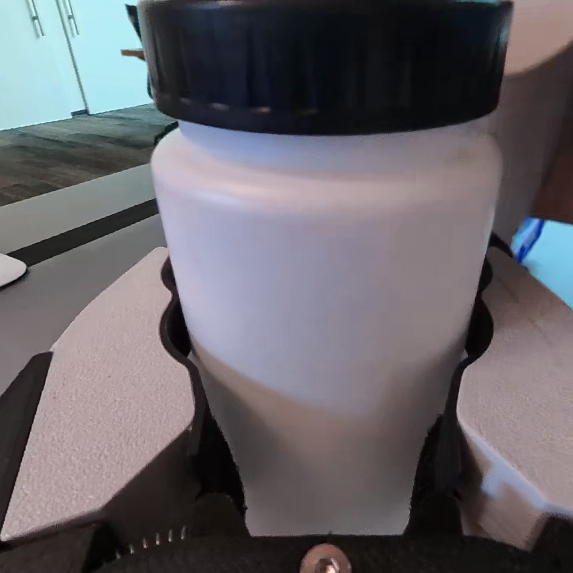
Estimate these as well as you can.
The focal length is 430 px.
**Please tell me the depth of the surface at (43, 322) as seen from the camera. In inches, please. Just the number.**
14.3

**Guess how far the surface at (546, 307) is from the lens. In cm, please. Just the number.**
9.1

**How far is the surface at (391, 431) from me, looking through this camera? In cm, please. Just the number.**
9.1

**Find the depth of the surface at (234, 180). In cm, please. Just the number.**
6.5

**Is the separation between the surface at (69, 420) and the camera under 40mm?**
No

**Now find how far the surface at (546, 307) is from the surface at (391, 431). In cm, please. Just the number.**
4.5

